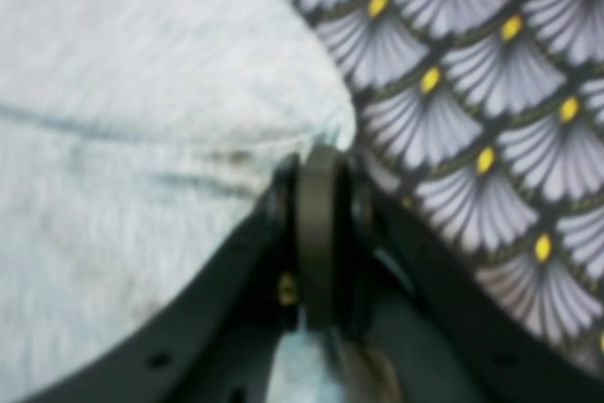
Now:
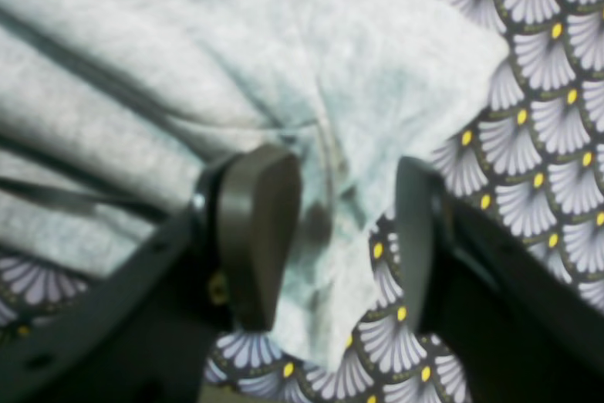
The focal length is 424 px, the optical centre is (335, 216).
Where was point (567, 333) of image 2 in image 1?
on the gripper
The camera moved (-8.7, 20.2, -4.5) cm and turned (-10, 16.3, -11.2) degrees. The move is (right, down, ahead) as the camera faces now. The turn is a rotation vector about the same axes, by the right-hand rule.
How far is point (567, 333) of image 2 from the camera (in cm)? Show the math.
Same point in image 1: it moves with the camera, so can't triangulate
Depth: about 5.9 cm
